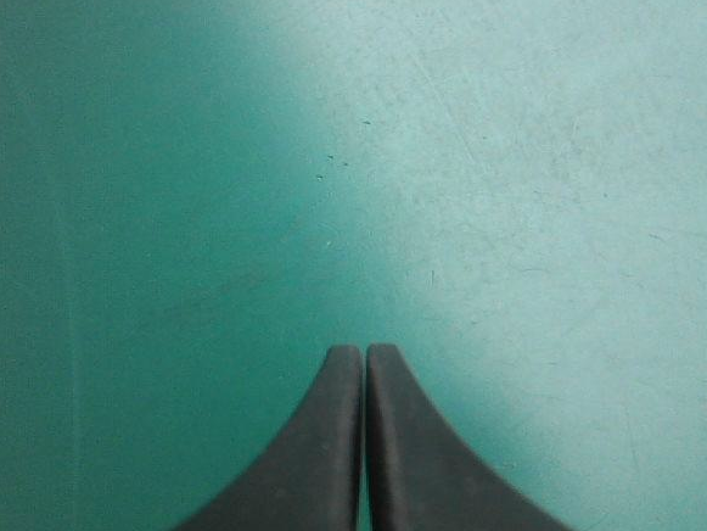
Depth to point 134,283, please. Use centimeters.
36.1 centimeters
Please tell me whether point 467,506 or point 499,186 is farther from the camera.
Point 499,186
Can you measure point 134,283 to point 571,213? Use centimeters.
25.1 centimeters
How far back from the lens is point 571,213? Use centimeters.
31.4 centimeters
